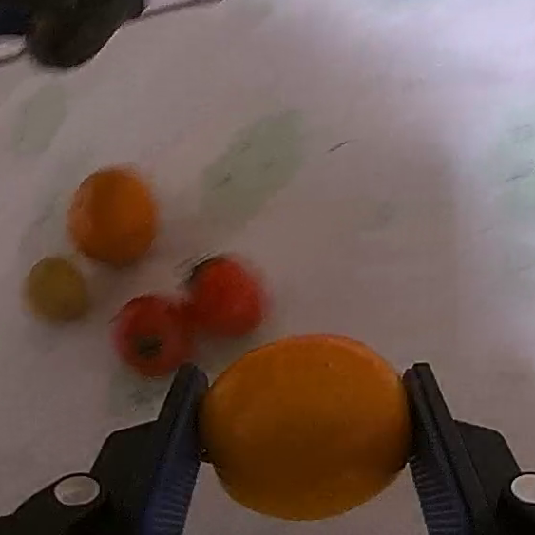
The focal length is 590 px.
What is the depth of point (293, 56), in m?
0.30
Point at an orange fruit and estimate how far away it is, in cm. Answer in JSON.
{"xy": [308, 419], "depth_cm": 9.6}
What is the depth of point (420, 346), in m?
0.18
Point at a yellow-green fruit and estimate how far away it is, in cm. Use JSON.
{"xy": [55, 286], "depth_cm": 20.4}
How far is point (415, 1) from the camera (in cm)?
31.8
